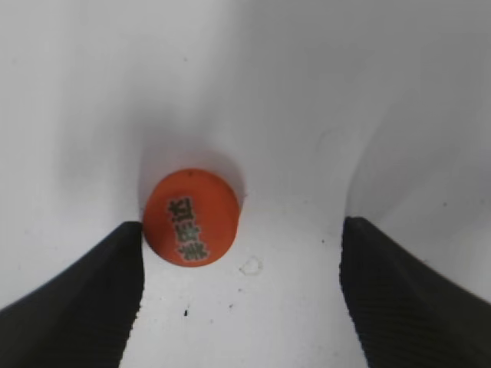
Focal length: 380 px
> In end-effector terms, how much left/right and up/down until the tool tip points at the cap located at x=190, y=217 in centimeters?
Left: 1.5 centimetres; up: 1.6 centimetres
